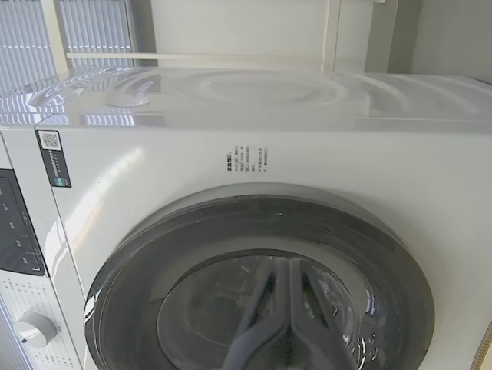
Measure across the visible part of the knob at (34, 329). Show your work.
Real size ≈ 5.1 cm
Endpoints: (22, 316), (47, 343)
Apparent size = √((47 − 22)² + (343 − 316)²) = 37 px
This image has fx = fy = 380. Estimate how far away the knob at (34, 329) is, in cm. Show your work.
Distance = focal length × real size / apparent size = 380 × 5.1 / 37 = 52.4 cm
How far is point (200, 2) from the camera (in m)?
1.049
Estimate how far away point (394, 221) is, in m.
0.457
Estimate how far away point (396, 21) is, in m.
0.935
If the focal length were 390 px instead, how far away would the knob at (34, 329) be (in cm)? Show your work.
Distance = focal length × real size / apparent size = 390 × 5.1 / 37 = 53.8 cm
